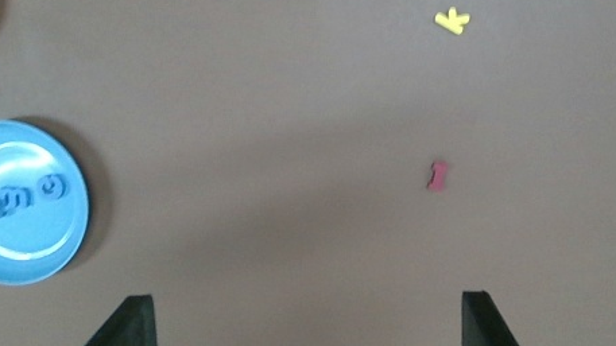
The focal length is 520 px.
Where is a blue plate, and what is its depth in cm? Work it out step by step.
Position in the image: (51, 251)
Endpoints: (8, 120), (8, 284)
Span in pixels = 284 - 120 = 164 px
Actual span ~ 20.1 cm
Depth = focal length * actual span / span in pixels = 520 * 20.1 / 164 = 63.7 cm
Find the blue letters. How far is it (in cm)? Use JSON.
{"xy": [11, 194], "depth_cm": 62.7}
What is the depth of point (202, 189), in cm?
61.7
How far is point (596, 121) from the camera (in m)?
0.577
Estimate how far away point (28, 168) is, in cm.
62.4
